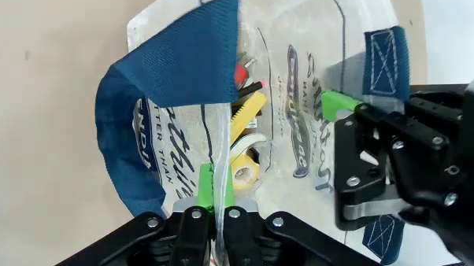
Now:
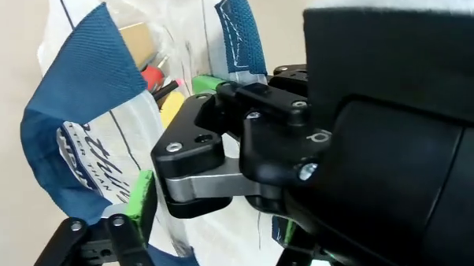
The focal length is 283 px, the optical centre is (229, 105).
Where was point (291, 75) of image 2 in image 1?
[420, 104]
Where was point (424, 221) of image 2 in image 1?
on the gripper
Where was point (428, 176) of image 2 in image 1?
on the gripper
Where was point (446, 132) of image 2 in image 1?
on the gripper
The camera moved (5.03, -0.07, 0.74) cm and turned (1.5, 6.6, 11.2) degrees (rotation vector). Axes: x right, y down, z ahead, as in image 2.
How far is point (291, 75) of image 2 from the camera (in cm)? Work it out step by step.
Match in image 1: (420, 104)
Lens distortion: too large to triangulate
Depth ≈ 12.3 cm
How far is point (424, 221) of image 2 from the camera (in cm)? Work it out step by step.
Match in image 1: it moves with the camera, so can't triangulate
Depth ≈ 4.0 cm
